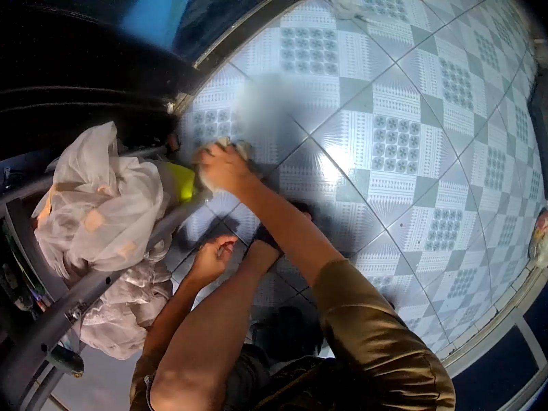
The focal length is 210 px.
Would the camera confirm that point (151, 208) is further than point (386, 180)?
No

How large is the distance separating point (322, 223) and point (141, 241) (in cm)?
41.4

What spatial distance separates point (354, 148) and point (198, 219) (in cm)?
44.0

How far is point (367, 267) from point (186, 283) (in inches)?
18.64

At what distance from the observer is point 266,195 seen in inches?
14.71

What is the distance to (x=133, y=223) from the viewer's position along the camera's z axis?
0.188 metres

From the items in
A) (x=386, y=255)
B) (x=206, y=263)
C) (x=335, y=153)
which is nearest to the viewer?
(x=206, y=263)

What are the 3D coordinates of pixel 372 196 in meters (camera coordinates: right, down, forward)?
(0.244, -0.024, 0.481)

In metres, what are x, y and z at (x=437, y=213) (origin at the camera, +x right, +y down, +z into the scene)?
(0.466, 0.019, 0.467)

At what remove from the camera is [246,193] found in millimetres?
393

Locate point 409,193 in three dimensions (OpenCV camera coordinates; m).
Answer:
(0.351, -0.033, 0.466)

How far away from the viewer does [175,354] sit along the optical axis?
0.659ft

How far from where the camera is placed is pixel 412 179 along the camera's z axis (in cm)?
45.3

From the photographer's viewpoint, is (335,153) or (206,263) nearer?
(206,263)

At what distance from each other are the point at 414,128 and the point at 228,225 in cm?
54.8

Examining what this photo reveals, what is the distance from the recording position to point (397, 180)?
459mm

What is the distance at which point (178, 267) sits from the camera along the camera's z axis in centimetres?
60.3

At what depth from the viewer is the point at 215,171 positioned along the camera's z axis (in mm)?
427

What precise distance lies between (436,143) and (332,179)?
314 millimetres

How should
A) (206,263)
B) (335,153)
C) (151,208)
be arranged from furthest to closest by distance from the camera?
(335,153) > (206,263) > (151,208)

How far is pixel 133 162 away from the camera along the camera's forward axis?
0.610 ft

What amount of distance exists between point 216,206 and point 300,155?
0.818 feet
